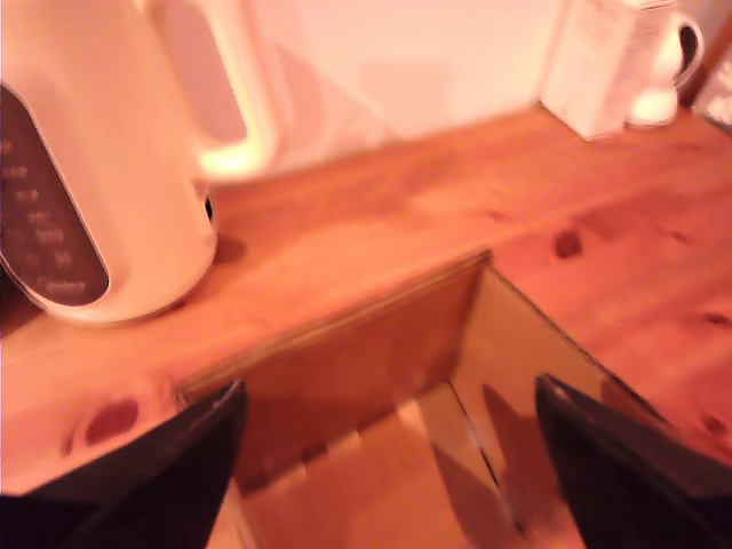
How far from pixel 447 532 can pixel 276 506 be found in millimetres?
97

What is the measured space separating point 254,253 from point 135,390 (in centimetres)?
15.5

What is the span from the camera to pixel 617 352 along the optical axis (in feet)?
1.35

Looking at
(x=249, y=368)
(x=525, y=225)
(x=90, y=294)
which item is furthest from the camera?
(x=525, y=225)

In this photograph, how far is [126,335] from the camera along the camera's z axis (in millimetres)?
408

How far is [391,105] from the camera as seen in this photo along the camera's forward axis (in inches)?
21.85

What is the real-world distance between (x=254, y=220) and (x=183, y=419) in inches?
16.20

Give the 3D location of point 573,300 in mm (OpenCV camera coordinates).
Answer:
(175, 18, 445)

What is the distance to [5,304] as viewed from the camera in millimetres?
423

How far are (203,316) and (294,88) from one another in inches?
9.13

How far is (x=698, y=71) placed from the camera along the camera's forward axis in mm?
647

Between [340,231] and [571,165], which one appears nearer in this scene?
[340,231]

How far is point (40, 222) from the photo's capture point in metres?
0.31

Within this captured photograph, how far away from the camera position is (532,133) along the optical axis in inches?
24.16

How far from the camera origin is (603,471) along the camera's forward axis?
0.313 ft

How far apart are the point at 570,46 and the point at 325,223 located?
0.34 metres

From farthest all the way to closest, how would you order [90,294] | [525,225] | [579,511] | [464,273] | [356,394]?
[525,225]
[90,294]
[356,394]
[464,273]
[579,511]

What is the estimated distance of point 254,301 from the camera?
435 millimetres

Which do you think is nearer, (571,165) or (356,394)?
(356,394)

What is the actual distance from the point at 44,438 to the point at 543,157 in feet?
1.76

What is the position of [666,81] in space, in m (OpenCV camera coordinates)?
(0.332, -0.221, 0.580)

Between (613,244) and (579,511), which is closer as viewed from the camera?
(579,511)

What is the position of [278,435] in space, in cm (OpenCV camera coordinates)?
(-4.3, 7.5, 24.8)
